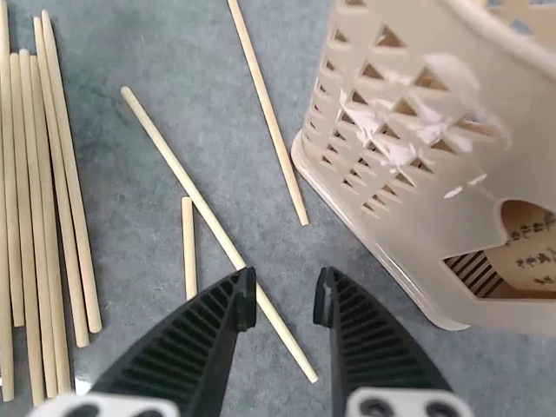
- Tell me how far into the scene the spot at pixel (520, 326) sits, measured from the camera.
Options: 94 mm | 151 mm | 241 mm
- 151 mm
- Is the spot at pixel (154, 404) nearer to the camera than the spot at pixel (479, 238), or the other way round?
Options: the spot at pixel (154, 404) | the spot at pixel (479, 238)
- the spot at pixel (154, 404)
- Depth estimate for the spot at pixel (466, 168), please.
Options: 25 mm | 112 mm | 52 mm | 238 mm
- 112 mm
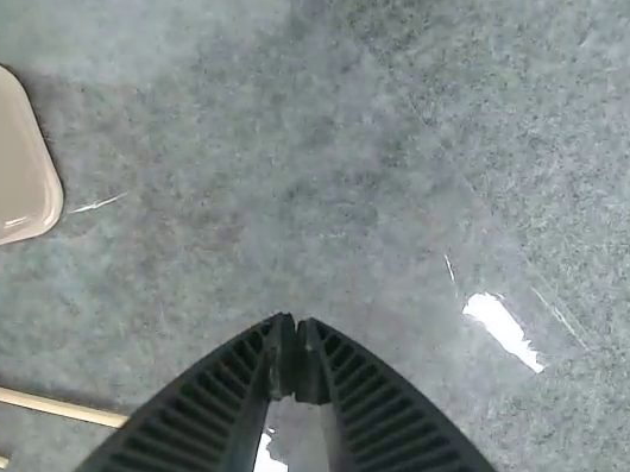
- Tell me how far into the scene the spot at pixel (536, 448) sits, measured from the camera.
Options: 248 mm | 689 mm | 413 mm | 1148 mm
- 248 mm
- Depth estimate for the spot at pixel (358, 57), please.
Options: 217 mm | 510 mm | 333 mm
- 217 mm
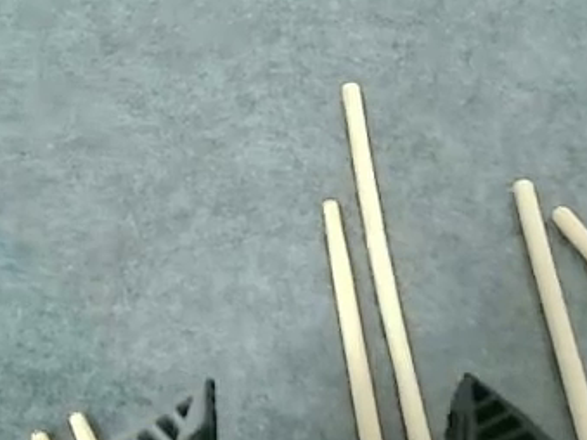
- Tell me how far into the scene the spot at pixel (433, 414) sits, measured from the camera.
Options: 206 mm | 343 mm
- 206 mm
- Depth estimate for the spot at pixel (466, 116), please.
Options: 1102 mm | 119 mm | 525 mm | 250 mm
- 250 mm
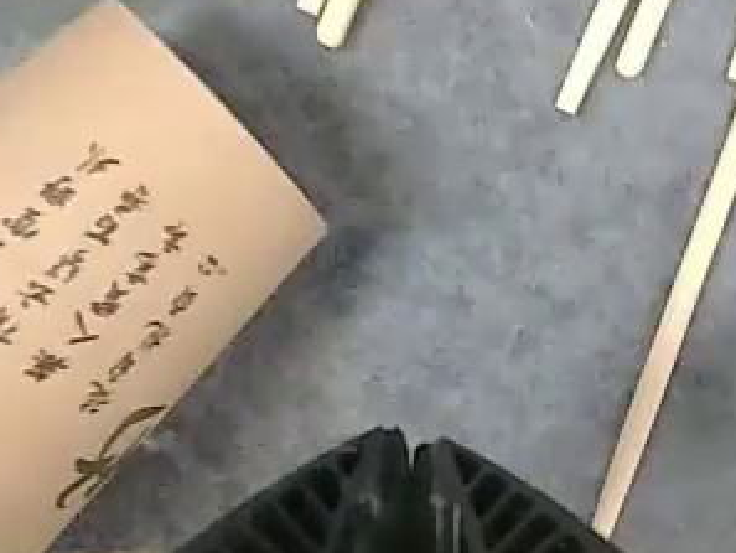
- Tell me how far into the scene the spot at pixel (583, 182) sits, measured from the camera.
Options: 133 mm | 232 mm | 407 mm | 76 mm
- 232 mm
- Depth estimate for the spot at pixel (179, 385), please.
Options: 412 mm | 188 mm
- 188 mm
